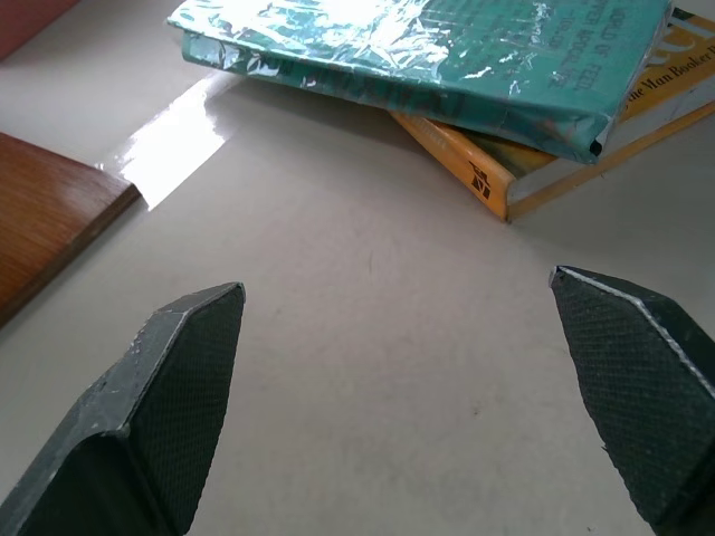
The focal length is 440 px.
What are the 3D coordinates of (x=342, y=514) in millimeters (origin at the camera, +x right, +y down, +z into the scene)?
(-5, 73, 130)

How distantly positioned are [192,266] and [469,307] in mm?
118

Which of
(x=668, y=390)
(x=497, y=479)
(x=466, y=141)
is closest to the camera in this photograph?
(x=668, y=390)

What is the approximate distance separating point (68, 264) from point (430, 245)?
0.165m

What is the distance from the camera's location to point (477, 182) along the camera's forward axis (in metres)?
0.187

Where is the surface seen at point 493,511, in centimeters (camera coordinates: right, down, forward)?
(3.9, 7.0, 12.7)

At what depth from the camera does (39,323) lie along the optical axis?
0.184 metres

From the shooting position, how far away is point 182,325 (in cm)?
7.1

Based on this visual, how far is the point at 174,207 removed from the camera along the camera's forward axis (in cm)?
21.5

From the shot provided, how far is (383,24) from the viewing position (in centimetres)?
21.2

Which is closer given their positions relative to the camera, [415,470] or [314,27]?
[415,470]

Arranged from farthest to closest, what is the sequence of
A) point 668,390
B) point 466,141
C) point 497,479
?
point 466,141 → point 497,479 → point 668,390

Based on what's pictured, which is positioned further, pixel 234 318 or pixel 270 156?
pixel 270 156

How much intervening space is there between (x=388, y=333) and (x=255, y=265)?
0.214 feet

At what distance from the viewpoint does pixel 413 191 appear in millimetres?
202

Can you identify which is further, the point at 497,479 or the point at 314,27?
the point at 314,27

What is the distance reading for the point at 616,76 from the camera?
0.522ft

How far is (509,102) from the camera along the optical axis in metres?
0.166

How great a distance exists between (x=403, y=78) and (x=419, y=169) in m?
0.042

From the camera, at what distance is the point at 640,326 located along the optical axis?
71mm

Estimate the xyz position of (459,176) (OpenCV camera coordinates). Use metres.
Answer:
(0.046, -0.042, 0.197)

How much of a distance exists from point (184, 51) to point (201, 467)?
254 mm

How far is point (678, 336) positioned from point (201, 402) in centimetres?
7.7
